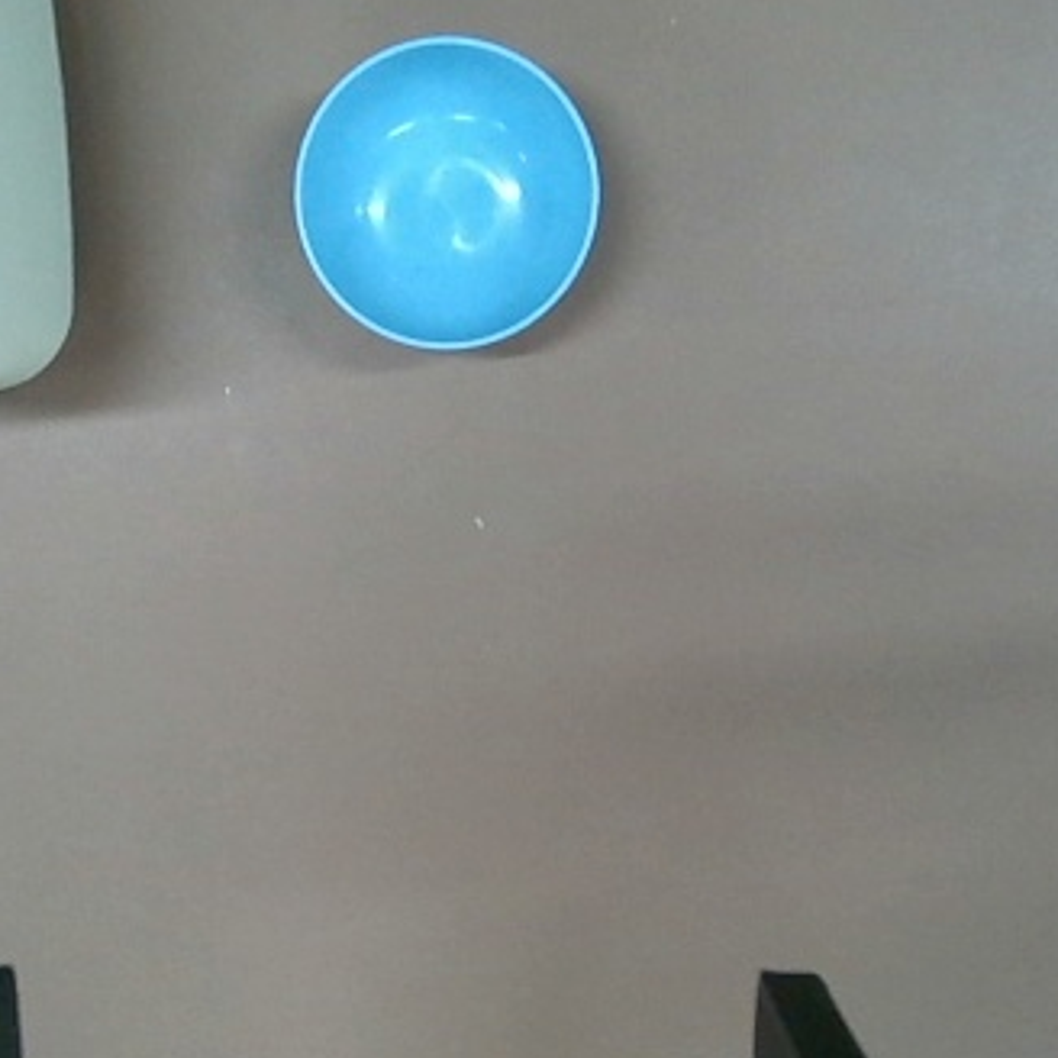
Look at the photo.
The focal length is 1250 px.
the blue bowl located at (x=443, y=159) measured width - 0.136 m.
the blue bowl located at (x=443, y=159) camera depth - 0.585 m.
